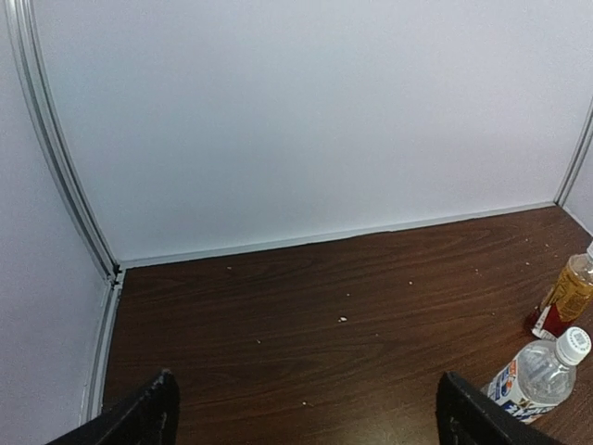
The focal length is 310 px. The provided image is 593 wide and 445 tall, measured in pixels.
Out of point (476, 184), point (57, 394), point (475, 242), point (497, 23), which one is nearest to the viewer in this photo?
point (57, 394)

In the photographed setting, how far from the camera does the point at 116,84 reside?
35.8cm

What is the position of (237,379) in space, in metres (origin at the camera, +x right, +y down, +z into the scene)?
(-0.087, 0.191, 0.369)

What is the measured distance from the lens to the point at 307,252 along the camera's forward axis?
0.556 m

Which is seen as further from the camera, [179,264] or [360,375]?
[179,264]

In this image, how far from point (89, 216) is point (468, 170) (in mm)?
744

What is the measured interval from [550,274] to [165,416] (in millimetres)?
689

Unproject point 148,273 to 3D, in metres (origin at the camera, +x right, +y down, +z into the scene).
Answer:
(-0.281, 0.074, 0.512)

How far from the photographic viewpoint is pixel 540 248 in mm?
560

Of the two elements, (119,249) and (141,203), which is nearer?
(141,203)

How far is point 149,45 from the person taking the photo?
0.340 meters

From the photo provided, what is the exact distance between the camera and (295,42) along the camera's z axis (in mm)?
386

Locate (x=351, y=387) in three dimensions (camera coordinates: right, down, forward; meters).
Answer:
(0.060, 0.198, 0.361)

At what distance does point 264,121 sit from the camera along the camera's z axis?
17.74 inches

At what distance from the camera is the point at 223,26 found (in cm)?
35.2

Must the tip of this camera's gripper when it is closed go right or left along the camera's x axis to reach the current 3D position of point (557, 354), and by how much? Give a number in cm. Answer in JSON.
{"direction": "right", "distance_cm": 22.7}

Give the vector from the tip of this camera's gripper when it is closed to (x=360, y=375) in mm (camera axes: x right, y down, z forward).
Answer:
(72, 135, 281)

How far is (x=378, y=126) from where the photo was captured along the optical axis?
0.493m

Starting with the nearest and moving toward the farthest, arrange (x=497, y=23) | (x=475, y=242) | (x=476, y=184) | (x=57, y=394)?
1. (x=57, y=394)
2. (x=497, y=23)
3. (x=475, y=242)
4. (x=476, y=184)

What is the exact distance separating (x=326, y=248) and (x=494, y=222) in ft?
1.329

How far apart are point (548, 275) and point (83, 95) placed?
0.885 metres

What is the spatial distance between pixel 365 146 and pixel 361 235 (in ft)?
0.568

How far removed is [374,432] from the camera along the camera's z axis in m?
0.313

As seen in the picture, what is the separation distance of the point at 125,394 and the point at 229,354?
0.160 metres

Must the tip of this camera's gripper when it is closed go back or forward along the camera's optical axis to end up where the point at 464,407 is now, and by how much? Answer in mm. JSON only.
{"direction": "back", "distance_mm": 21}

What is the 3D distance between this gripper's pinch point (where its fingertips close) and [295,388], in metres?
0.305

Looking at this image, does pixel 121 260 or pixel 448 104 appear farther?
pixel 121 260
